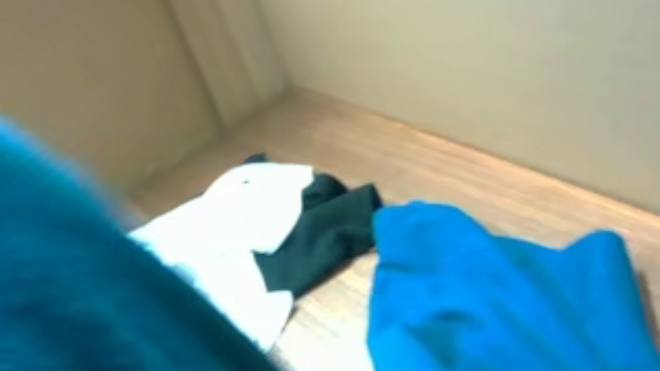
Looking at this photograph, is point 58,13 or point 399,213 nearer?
point 399,213

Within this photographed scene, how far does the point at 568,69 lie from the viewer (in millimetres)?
508

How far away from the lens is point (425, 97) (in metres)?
0.689

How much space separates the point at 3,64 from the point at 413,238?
1.724ft

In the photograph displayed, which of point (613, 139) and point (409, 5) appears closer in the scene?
point (613, 139)

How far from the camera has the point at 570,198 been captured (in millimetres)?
570

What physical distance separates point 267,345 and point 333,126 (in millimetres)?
343

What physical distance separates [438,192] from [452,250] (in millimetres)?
132

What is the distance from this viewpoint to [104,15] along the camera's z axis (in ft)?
2.639

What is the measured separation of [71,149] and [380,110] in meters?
0.386

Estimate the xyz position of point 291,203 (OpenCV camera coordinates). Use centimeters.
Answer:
(-3.9, 1.8, 65.4)

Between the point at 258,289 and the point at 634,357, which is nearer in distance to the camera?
the point at 634,357

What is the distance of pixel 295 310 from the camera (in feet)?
1.846

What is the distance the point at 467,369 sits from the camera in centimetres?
41.9

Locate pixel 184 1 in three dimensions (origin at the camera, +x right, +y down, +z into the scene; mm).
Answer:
(-186, -233, 854)

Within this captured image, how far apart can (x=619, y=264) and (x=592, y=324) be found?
0.053 meters

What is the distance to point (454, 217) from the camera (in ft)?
1.782

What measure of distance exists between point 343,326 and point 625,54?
0.277 m

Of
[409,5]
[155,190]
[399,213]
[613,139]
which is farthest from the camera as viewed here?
[155,190]

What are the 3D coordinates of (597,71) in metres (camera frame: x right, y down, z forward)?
(0.184, -0.078, 0.488)

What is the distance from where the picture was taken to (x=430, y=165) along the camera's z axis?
2.215 feet

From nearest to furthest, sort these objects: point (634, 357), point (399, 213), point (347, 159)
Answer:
point (634, 357) < point (399, 213) < point (347, 159)

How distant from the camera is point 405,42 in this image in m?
0.659
